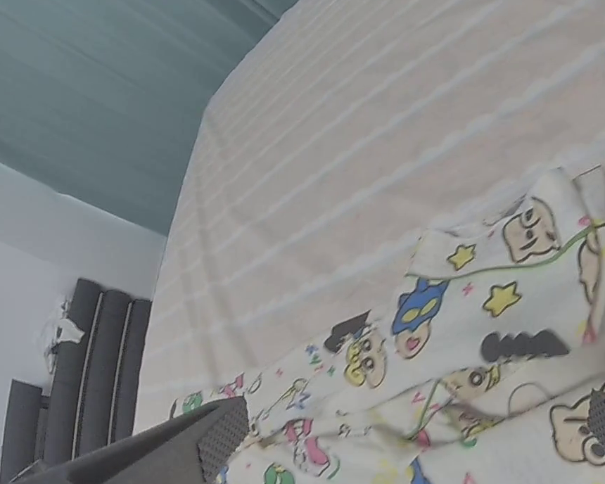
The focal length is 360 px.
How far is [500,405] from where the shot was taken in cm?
18.7

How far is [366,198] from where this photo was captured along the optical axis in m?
0.365

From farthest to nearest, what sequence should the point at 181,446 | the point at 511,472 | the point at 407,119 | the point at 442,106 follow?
1. the point at 407,119
2. the point at 442,106
3. the point at 511,472
4. the point at 181,446

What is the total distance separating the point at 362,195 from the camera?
0.374 m

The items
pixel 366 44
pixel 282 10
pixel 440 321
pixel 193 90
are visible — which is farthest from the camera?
pixel 193 90

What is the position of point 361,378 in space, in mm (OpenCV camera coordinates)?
(39, 98, 254)

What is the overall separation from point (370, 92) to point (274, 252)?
241 mm

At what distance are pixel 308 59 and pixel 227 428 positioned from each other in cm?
72.9

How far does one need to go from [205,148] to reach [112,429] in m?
1.597

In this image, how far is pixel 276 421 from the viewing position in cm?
32.0

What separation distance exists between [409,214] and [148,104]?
69.26 inches

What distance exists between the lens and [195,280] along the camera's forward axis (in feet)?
2.242

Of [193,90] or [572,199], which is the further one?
[193,90]

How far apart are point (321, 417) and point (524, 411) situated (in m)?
0.159

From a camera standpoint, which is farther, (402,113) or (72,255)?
(72,255)

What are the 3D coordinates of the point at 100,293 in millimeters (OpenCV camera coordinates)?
(-1194, 303, 2091)

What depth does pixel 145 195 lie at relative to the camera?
2.245 meters

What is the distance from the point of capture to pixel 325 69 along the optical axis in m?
0.597

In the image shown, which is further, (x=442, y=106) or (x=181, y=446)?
(x=442, y=106)

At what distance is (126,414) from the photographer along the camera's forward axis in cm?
184.8

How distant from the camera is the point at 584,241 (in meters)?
0.145

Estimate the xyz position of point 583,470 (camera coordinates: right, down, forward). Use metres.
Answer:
(0.127, 0.117, 0.125)

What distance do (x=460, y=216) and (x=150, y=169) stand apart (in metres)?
2.096
